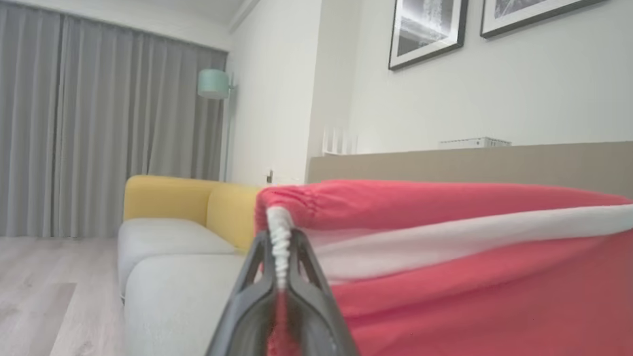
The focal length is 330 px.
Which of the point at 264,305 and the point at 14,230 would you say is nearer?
the point at 264,305

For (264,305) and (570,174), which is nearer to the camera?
(264,305)

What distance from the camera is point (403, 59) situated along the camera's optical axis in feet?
5.78

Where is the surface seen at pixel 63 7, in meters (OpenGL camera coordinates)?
(-2.231, 1.526, -2.807)

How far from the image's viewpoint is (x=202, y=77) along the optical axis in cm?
301.5

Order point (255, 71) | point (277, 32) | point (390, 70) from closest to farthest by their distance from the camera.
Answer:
point (390, 70) → point (277, 32) → point (255, 71)

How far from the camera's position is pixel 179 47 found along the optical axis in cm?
342.8

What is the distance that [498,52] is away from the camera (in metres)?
1.37

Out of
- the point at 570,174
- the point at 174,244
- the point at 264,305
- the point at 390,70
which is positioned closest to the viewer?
the point at 264,305

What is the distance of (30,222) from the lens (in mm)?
2685

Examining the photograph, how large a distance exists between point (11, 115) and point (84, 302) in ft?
7.25

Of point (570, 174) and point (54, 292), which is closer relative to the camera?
point (570, 174)

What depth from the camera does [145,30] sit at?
3.19m

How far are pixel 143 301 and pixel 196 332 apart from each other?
31.4cm

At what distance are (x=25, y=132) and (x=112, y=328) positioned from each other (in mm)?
2436

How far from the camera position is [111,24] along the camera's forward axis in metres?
3.06

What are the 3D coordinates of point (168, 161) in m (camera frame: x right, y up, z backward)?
(-1.532, 0.177, -3.357)

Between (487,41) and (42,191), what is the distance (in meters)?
3.49

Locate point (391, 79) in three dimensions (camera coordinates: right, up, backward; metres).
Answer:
(0.387, 0.506, -1.852)

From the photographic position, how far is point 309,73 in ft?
6.66

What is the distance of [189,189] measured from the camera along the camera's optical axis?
2582 millimetres

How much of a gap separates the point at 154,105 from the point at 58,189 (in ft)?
3.98

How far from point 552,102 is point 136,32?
3.44m
